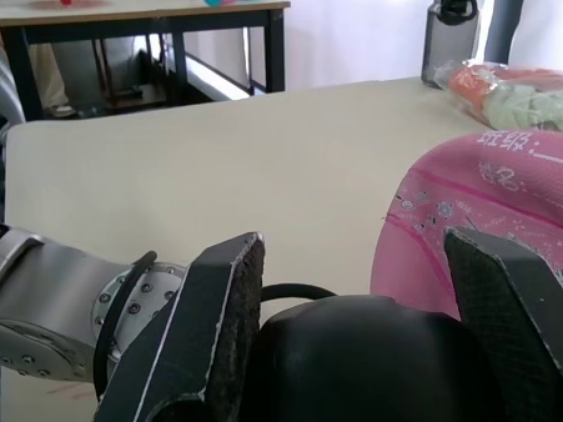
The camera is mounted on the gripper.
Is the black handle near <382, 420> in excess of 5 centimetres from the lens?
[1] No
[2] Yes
[2]
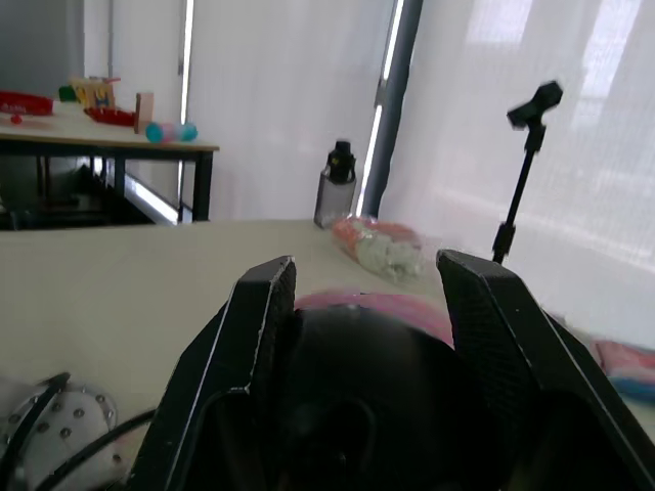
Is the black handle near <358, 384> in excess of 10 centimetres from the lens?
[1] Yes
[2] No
[2]
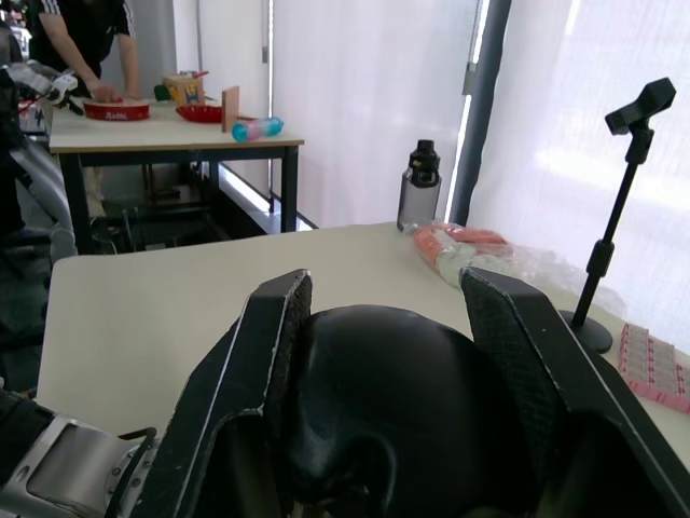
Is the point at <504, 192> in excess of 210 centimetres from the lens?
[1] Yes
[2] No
[2]
